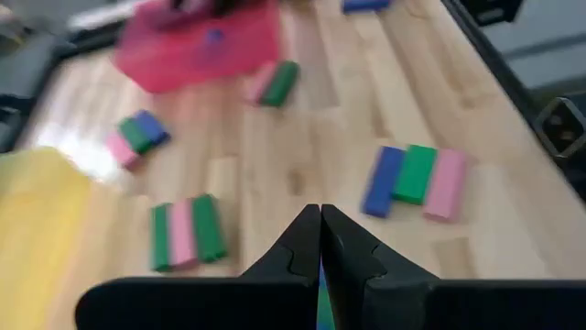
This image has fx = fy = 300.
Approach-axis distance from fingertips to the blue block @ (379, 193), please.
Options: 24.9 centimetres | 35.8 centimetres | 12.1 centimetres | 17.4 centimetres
17.4 centimetres
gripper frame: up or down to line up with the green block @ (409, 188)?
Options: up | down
down
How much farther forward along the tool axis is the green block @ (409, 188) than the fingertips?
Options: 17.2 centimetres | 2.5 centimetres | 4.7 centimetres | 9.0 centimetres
17.2 centimetres
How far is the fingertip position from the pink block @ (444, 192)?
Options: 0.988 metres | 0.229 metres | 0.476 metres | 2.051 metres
0.229 metres
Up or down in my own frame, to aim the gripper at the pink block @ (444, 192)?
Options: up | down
down
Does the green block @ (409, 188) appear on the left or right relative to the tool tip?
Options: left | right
right
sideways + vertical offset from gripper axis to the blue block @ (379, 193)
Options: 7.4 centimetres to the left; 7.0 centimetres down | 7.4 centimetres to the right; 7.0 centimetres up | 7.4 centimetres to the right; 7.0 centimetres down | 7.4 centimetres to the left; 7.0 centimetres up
7.4 centimetres to the right; 7.0 centimetres down
